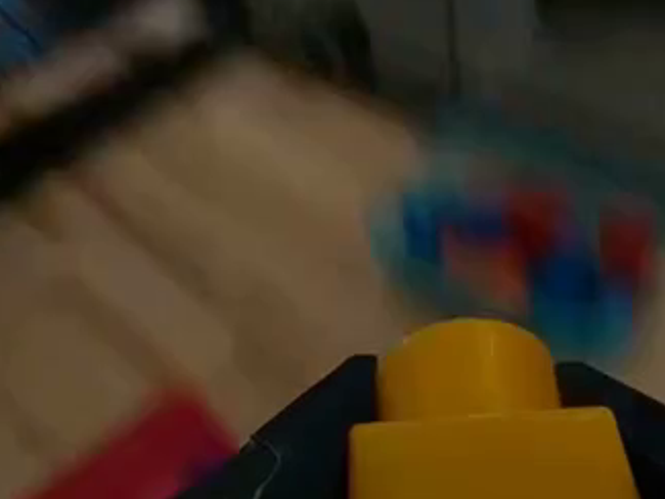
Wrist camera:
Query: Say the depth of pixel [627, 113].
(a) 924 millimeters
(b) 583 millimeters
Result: (b) 583 millimeters
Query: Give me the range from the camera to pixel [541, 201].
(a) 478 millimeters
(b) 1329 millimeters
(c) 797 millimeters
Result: (a) 478 millimeters
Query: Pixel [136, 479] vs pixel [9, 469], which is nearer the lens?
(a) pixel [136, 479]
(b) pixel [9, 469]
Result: (a) pixel [136, 479]
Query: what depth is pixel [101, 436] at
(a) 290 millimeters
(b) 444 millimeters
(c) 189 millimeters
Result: (b) 444 millimeters
